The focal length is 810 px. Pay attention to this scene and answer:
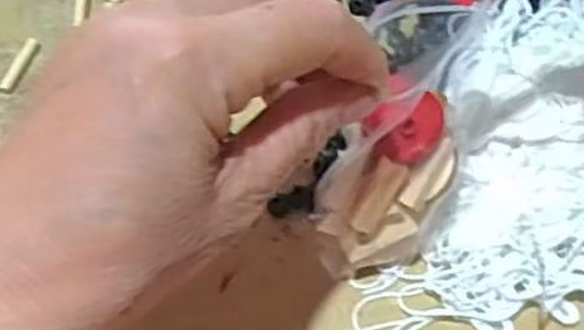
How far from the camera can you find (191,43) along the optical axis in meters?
0.205

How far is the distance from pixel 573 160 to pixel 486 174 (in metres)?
0.036

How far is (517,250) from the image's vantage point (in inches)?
12.82

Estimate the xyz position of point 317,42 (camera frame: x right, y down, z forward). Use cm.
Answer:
(0.7, -3.4, 22.1)

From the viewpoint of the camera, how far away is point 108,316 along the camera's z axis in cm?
20.9

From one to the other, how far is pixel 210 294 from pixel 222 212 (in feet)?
0.399

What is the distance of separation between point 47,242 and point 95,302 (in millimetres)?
19

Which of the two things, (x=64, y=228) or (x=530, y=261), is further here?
(x=530, y=261)

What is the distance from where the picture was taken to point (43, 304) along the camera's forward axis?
0.204 meters

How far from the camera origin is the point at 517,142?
337 millimetres

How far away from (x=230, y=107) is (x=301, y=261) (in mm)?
144

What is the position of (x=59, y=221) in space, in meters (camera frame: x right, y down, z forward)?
(-0.057, 0.014, 0.206)

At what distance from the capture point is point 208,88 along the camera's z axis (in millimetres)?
206

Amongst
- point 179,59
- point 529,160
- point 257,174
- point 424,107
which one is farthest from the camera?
point 529,160

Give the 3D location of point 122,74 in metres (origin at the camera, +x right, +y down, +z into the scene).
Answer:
(-0.042, -0.023, 0.205)

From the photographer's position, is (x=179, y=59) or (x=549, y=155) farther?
(x=549, y=155)

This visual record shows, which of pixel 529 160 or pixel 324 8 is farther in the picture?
pixel 529 160

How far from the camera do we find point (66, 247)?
20.5 centimetres

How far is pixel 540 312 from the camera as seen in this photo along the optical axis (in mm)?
331

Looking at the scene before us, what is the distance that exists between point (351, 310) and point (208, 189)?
13.6cm

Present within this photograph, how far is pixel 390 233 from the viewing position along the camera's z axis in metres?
0.323

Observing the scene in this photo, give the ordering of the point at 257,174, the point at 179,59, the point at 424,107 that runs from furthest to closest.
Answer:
the point at 424,107 → the point at 257,174 → the point at 179,59

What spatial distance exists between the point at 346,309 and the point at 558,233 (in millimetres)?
91
